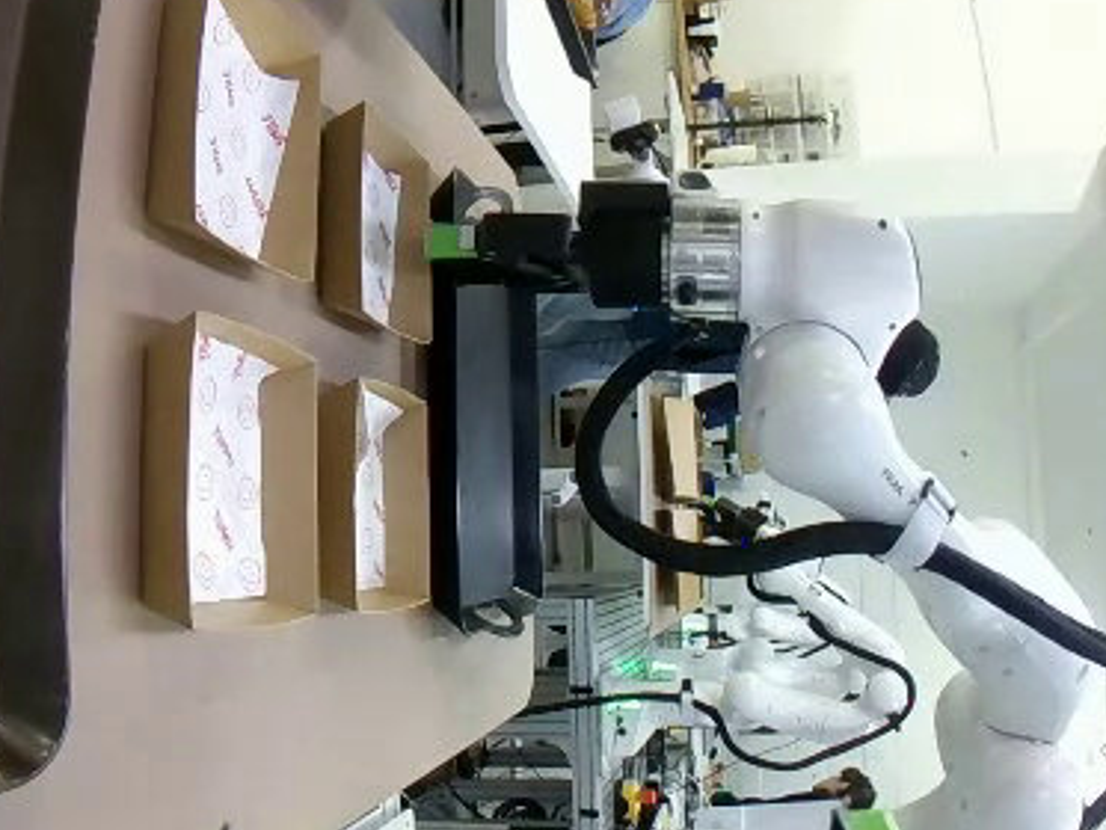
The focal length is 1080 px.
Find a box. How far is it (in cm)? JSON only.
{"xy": [289, 395], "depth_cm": 59.2}
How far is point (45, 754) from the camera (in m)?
0.35
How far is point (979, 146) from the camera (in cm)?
444.1
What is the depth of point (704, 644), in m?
3.08
